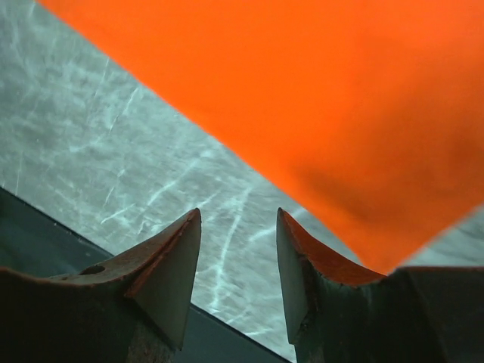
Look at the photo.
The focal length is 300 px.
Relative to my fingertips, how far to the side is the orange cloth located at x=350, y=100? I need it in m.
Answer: Right by 0.07 m.
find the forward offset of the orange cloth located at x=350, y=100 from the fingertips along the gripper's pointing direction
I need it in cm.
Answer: Roughly 8 cm.
